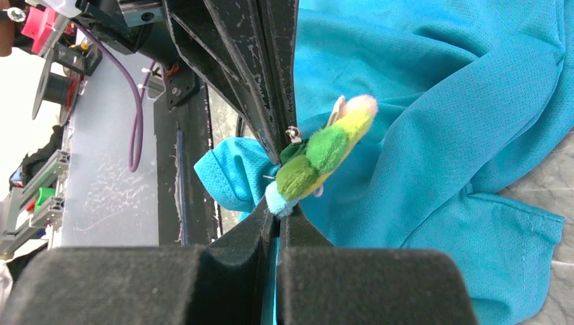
* **the spot at 186,74 observed depth:** 17.1 inches.
* **farthest of the spot at 226,116 and the spot at 82,152:** The spot at 82,152.
* **est. distance the spot at 23,206 to the spot at 186,74:** 28.6 inches.
* **camera depth of the spot at 23,206:** 31.3 inches.
* **closer to viewer the spot at 380,200 vs the spot at 221,223:** The spot at 380,200.
